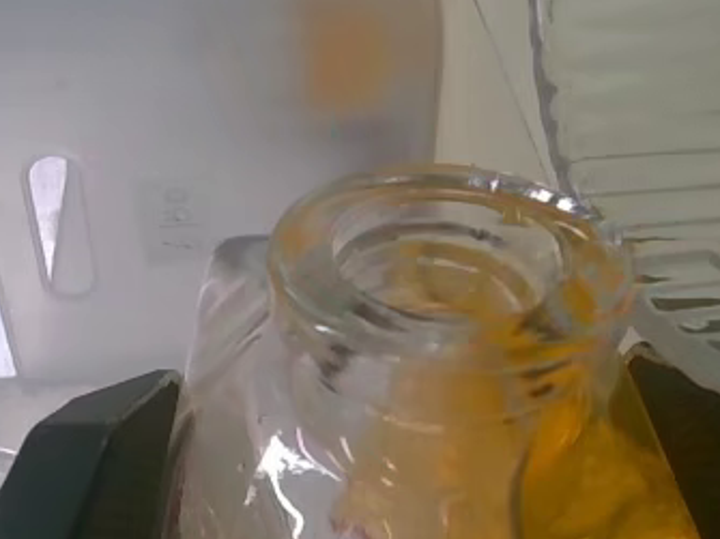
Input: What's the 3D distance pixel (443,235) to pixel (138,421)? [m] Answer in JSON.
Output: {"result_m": 0.040}
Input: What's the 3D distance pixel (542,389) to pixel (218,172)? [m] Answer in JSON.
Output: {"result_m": 0.328}
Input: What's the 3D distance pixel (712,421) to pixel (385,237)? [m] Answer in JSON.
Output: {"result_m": 0.039}
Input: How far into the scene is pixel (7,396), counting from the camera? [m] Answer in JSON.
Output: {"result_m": 0.400}
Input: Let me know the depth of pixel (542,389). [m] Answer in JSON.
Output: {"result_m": 0.084}
